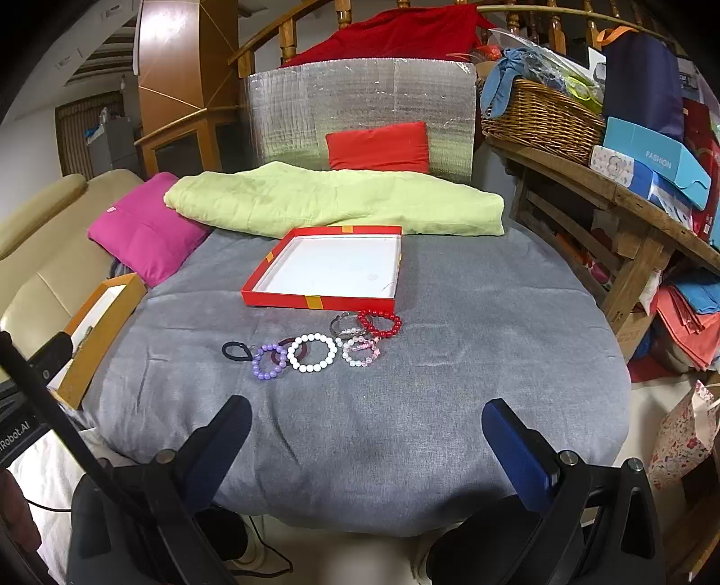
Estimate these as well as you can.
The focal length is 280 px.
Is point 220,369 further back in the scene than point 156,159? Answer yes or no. no
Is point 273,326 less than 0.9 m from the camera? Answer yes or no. yes
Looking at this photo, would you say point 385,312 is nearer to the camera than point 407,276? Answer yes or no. yes
